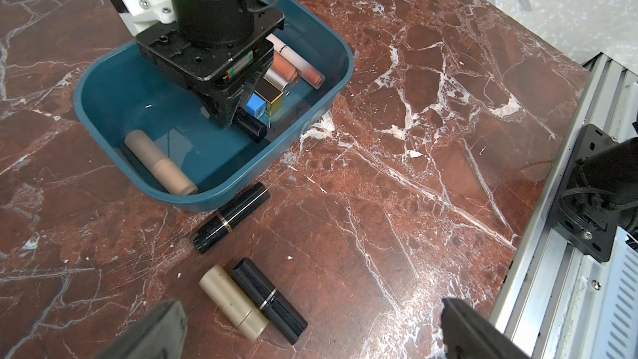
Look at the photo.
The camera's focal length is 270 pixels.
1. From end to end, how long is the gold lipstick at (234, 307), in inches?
About 2.5 in.
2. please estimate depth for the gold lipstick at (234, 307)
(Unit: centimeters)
About 21.6 cm.
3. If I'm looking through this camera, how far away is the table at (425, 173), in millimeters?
About 324 mm.
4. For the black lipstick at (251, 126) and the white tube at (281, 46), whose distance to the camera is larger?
The white tube.
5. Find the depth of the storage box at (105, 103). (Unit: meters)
About 0.246 m.
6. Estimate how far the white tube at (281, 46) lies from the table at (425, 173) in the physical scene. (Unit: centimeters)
About 23.3 cm.
